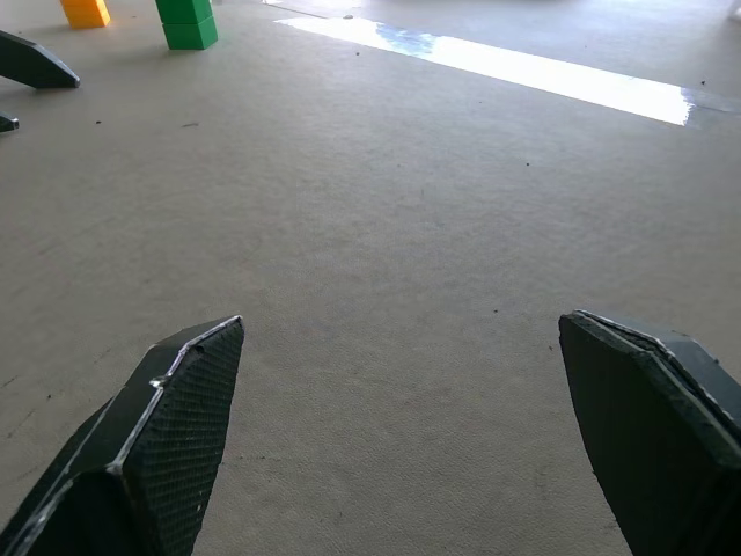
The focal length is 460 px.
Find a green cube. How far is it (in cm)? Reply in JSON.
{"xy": [183, 35], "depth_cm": 36.2}
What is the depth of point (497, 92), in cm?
29.2
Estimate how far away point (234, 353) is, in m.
0.10
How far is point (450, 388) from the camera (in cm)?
13.5
